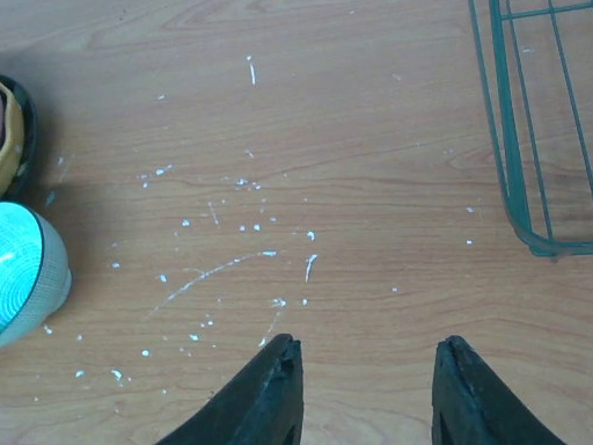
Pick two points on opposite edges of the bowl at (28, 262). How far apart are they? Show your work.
Actual size ≈ 8.4 cm
Edge pixels: (32, 211), (32, 328)
Size in the image = 328 - 211 = 117 px
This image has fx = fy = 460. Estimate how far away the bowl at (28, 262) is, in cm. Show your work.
Distance = focal length · actual size / size in the image = 460 · 8.4 / 117 = 33.0 cm
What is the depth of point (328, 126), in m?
0.367
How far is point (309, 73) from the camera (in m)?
0.391
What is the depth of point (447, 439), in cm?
8.4
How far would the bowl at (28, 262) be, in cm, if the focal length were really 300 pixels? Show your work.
Distance = focal length · actual size / size in the image = 300 · 8.4 / 117 = 21.5 cm
